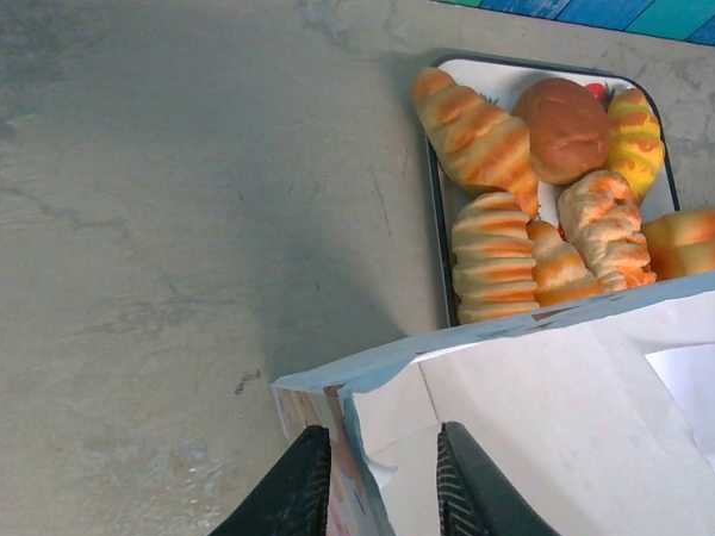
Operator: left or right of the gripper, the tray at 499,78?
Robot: Right.
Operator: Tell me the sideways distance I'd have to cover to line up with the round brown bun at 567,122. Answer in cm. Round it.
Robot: 16 cm right.
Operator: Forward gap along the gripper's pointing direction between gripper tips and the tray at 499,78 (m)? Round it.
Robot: Around 0.40 m.
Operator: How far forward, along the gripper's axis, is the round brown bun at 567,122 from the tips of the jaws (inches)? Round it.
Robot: Around 13 in.
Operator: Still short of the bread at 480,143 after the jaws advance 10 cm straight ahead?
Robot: Yes.
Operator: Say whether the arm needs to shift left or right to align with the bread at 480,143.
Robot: Right.
